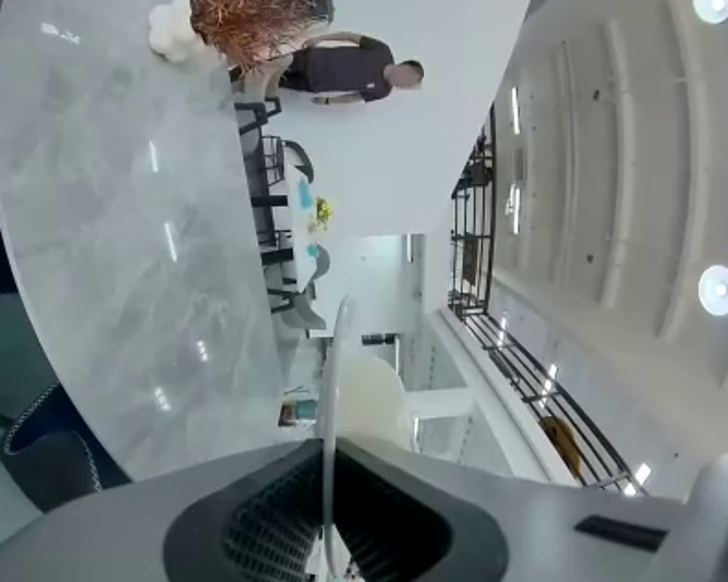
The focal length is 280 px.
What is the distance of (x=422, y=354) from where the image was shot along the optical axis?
18.275ft

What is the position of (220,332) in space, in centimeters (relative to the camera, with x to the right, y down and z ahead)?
(-29.4, 8.6, 51.9)

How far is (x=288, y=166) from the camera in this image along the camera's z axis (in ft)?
4.430

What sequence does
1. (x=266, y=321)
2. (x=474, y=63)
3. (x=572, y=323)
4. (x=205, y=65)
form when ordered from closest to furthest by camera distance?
(x=205, y=65) → (x=266, y=321) → (x=474, y=63) → (x=572, y=323)

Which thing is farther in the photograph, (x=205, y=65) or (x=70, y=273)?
(x=205, y=65)

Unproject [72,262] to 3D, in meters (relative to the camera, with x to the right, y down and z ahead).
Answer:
(-0.290, -0.033, 0.190)

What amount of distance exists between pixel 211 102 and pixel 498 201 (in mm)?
8125

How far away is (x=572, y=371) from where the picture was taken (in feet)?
17.121

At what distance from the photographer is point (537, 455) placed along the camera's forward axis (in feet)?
6.936

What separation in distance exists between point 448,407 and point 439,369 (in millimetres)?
1523

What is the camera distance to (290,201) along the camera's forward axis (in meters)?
1.382

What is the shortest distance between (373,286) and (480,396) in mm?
3341

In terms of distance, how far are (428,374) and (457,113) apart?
4374 mm

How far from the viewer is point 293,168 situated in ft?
4.713

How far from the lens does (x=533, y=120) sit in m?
5.996

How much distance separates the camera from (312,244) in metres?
1.809

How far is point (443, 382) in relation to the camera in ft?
14.431

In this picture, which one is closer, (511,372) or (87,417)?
(87,417)

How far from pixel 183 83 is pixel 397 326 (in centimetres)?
606.3

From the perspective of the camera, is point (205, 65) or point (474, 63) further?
point (474, 63)

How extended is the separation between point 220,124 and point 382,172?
8.999 ft

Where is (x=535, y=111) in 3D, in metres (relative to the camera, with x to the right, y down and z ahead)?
(4.354, -4.418, 5.847)

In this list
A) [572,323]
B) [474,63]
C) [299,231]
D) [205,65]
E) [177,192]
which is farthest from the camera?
[572,323]
